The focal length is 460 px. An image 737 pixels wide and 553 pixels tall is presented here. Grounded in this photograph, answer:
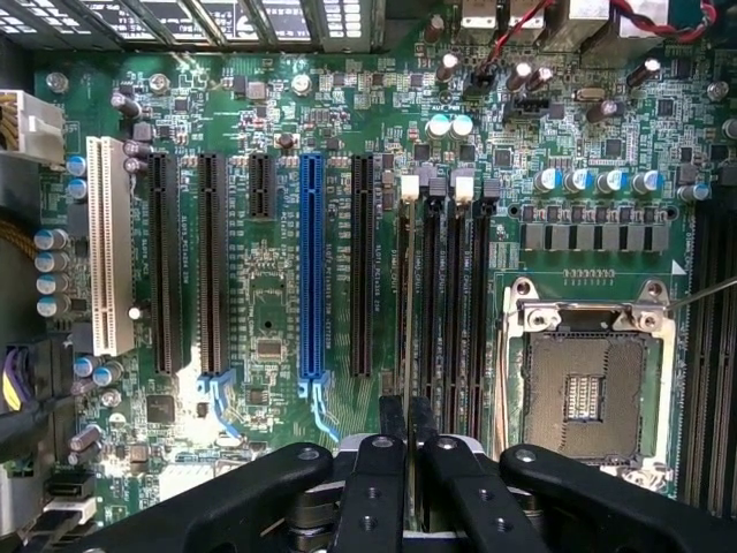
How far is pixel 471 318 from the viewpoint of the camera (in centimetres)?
18.9

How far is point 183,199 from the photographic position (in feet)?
0.611

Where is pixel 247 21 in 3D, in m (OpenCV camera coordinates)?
(-0.049, -0.105, 0.181)

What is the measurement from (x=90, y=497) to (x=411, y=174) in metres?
0.195

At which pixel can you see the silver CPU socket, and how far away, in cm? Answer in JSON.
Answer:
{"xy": [589, 385], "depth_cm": 19.2}

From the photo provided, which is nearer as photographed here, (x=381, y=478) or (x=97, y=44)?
(x=381, y=478)

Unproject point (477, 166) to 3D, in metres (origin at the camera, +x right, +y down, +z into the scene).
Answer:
(0.045, -0.047, 0.186)

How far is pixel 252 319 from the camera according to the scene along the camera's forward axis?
19.1 cm

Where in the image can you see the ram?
(408, 311)

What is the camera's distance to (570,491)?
0.090 metres

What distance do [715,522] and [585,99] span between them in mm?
159

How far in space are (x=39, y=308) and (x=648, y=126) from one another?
259 millimetres

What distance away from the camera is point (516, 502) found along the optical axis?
0.083 metres

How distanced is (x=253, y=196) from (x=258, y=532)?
12.5 cm

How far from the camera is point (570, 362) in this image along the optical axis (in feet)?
0.628

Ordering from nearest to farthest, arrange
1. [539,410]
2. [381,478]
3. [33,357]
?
[381,478]
[33,357]
[539,410]

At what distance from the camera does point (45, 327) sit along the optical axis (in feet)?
0.628

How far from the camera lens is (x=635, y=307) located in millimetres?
186
